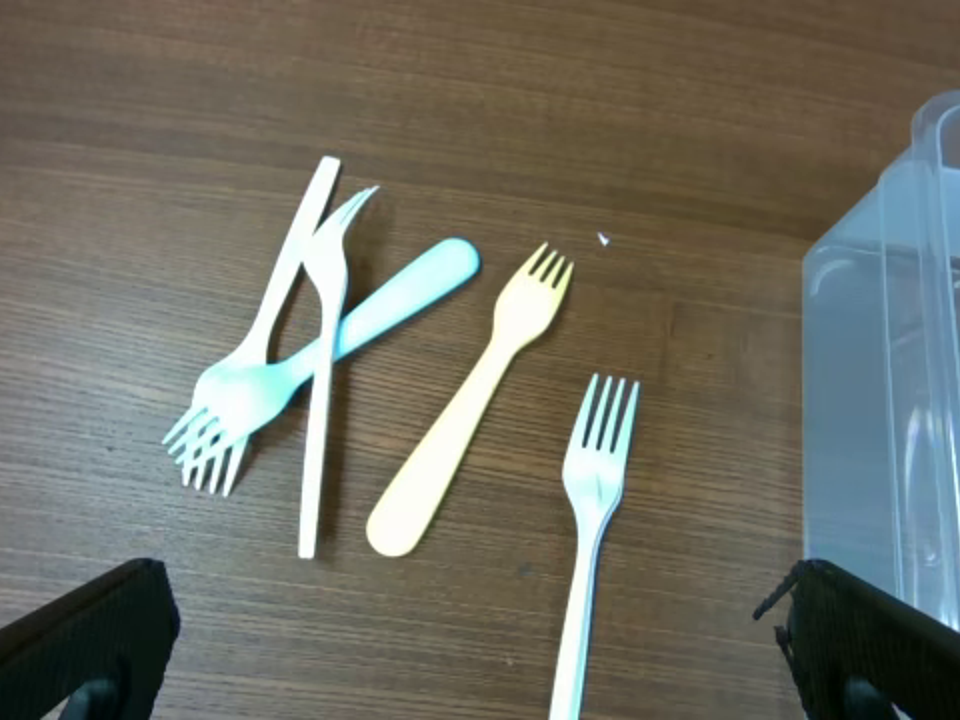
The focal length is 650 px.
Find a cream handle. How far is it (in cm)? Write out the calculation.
Pixel: (401, 517)
Opposite edges: (378, 551), (513, 348)
Size in pixels = √((513 − 378)² + (551 − 348)²) = 244 px
Real size ≈ 10.5 cm
Distance from the camera = focal length × real size / size in pixels = 650 × 10.5 / 244 = 28.0 cm
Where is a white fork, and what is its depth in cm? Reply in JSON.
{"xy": [597, 453], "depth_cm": 28.2}
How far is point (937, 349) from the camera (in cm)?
21.2
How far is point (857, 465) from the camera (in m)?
0.253
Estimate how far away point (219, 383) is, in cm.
26.2
